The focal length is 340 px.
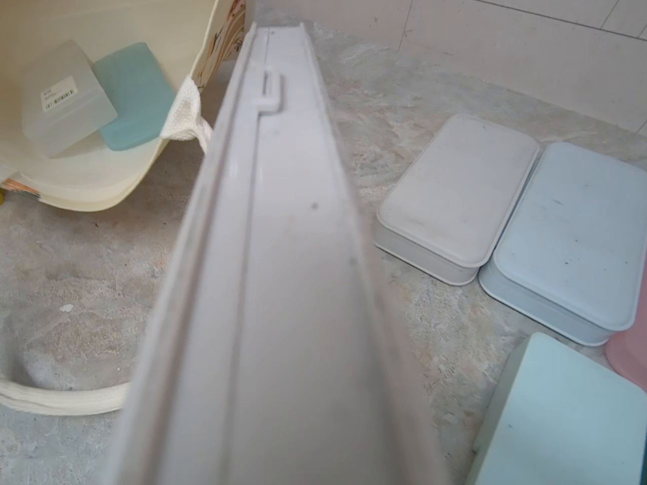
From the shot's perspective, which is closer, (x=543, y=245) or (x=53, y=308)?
(x=53, y=308)

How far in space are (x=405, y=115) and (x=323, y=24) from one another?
27.3 cm

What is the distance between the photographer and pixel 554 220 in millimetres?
304

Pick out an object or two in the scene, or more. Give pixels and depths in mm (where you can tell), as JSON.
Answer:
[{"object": "barcode label", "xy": [57, 99], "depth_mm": 253}, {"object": "white pencil case", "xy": [276, 377]}]

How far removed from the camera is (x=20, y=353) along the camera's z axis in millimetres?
198

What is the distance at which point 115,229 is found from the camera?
27.7cm

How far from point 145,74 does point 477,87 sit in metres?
0.431

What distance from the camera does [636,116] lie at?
1.589 feet

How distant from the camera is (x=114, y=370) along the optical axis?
0.200 m

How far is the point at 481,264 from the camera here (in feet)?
0.877

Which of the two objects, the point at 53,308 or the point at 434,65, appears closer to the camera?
the point at 53,308

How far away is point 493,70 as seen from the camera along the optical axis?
0.528 metres

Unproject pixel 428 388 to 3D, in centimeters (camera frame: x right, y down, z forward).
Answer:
(6.6, 8.9, 22.3)

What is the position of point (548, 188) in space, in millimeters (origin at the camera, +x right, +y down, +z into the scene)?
(192, -42, 332)

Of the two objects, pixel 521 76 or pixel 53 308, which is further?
pixel 521 76

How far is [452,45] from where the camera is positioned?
0.538 meters

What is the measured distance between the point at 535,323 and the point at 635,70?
1.203ft

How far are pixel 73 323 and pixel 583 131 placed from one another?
0.565m
